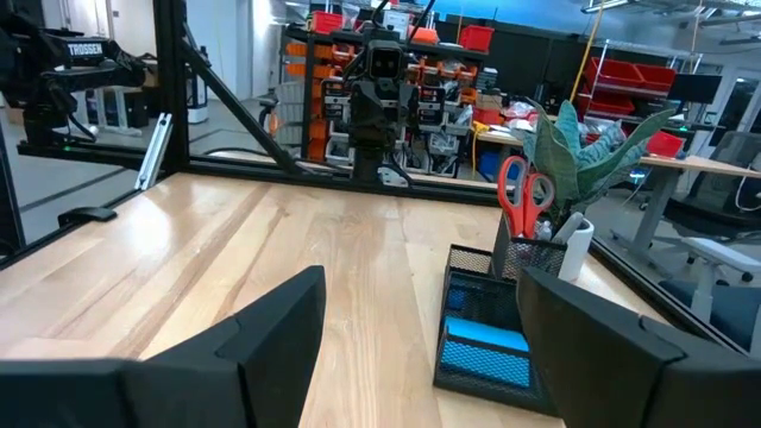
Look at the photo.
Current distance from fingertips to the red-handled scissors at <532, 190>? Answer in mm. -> roughly 366 mm
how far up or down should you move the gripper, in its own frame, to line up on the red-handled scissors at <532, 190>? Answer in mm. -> The gripper's vertical error to the red-handled scissors at <532, 190>, expressed in its own frame, is 70 mm down.
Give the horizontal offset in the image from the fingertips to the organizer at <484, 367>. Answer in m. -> For the organizer at <484, 367>: 0.075 m to the right.
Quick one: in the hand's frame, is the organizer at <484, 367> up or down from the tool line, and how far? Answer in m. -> The up/down offset of the organizer at <484, 367> from the tool axis, in gripper coordinates, is 0.177 m down.
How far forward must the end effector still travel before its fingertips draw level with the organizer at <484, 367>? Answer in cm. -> 15.9 cm from the fingertips.
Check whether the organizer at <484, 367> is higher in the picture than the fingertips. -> No.
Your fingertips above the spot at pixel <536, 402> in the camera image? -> Yes.
